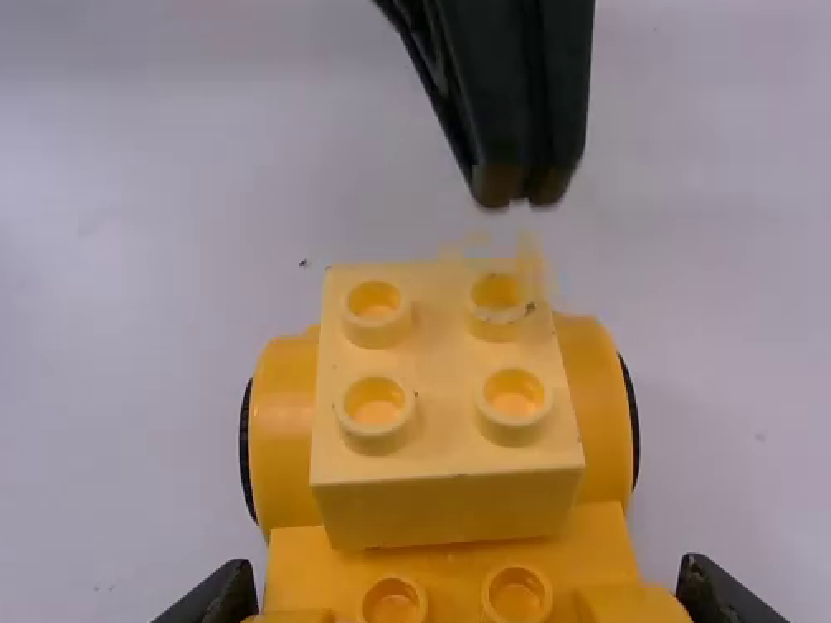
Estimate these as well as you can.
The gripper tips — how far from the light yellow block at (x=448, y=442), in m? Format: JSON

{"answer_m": 0.03}

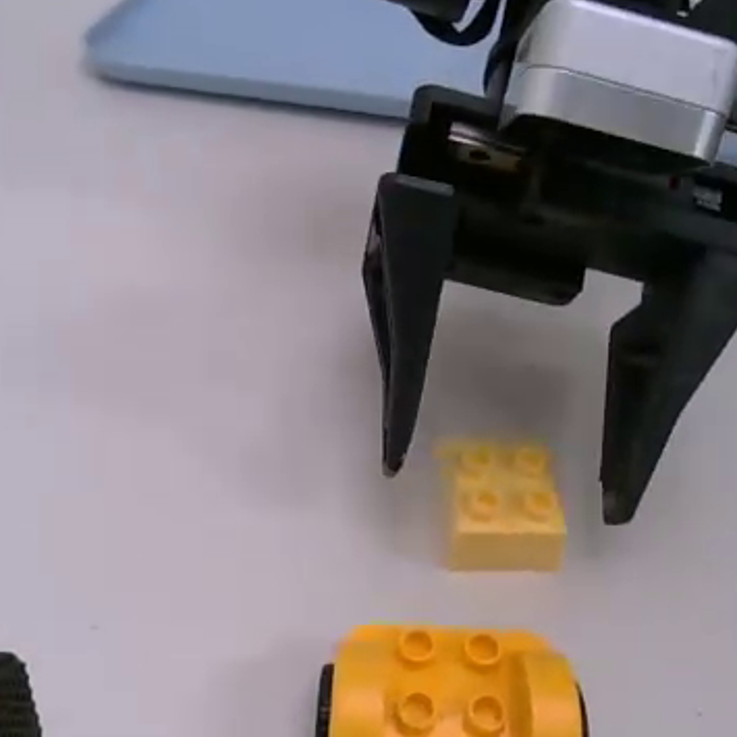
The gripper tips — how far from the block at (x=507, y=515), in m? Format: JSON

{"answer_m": 0.14}

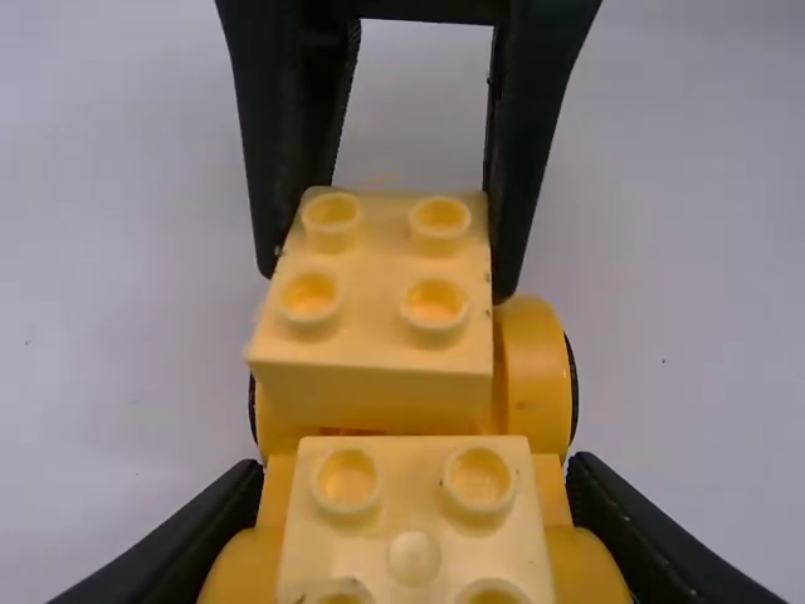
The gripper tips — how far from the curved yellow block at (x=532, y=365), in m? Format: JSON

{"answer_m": 0.03}

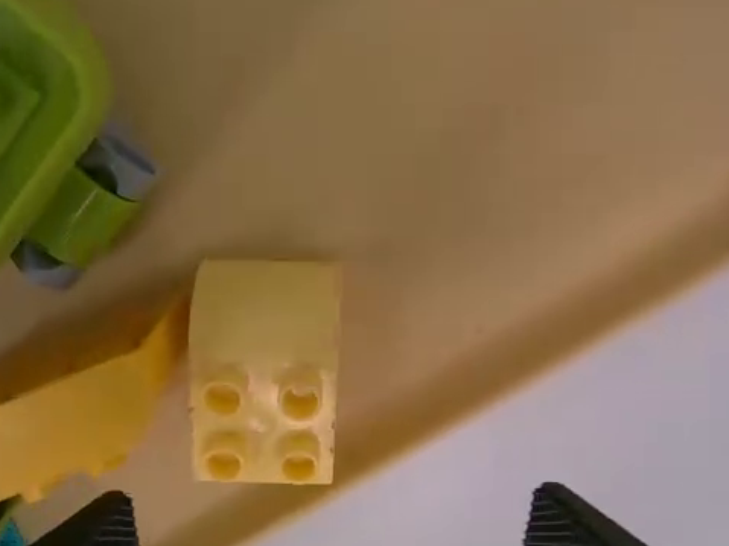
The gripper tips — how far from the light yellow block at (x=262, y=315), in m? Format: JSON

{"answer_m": 0.05}

